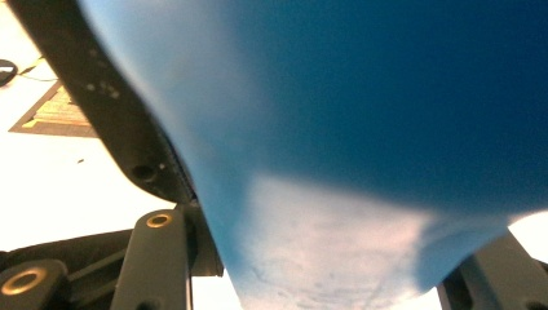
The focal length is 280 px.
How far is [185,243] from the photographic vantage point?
73mm

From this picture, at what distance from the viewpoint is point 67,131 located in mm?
1392

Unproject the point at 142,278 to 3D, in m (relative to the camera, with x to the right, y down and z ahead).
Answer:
(-0.029, 0.027, 0.061)

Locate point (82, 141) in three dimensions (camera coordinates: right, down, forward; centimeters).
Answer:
(-91.8, -6.9, 133.9)

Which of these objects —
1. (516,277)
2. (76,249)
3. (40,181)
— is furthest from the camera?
(40,181)

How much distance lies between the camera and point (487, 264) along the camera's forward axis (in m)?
0.067

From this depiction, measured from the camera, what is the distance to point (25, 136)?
53.78 inches

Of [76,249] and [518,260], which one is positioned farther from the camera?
[76,249]

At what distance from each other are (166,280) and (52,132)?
5.606 feet

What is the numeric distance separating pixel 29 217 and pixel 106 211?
0.964ft

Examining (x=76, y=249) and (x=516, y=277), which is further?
(x=76, y=249)

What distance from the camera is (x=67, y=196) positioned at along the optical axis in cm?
112.4

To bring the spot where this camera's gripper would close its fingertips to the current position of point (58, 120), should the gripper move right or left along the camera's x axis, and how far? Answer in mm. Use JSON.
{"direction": "left", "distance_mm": 1119}

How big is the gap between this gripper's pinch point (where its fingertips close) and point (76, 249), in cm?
44.2

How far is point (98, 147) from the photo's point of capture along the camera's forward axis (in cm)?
130.7

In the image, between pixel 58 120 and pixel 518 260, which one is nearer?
pixel 518 260

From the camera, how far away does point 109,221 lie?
1040 millimetres

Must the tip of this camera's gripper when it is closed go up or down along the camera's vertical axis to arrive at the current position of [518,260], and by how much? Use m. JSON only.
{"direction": "down", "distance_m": 0.017}

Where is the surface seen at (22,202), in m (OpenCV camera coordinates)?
(-1.004, 0.186, 1.116)

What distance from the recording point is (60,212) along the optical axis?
1.074 meters

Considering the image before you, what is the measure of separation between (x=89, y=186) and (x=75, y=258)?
2.943 feet

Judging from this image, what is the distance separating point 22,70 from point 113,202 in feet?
4.578

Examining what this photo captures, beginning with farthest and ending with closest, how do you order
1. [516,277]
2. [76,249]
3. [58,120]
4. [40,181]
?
[58,120]
[40,181]
[76,249]
[516,277]

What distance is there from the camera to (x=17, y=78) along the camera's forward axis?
1.723m

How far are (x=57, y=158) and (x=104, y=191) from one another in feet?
1.141

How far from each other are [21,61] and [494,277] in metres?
2.571

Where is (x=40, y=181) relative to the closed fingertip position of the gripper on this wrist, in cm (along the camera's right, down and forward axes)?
(-99.7, 10.2, 107.0)
